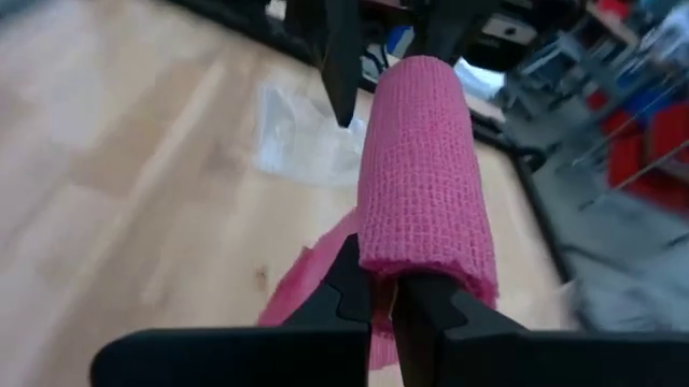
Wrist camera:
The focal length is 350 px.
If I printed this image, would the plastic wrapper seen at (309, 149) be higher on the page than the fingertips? Yes
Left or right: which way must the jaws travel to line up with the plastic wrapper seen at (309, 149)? Left
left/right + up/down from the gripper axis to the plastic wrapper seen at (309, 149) Left 5.6 cm / down 4.3 cm
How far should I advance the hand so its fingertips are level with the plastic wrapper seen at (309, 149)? 32.2 cm
